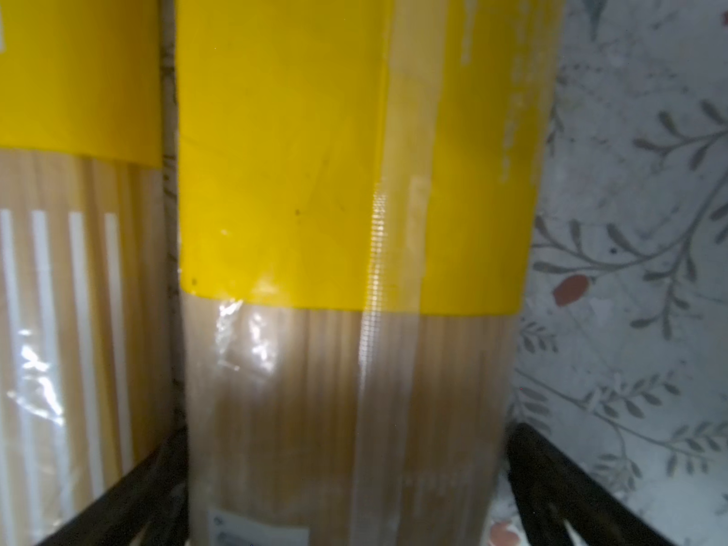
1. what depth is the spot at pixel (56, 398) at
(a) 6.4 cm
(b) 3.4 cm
(a)
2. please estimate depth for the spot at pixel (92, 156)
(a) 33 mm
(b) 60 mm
(b)
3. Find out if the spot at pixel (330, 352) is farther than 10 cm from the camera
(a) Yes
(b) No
(b)
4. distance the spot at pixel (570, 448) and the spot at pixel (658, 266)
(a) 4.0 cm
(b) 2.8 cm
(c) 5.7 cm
(c)
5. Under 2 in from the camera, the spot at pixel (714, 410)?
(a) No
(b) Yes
(a)
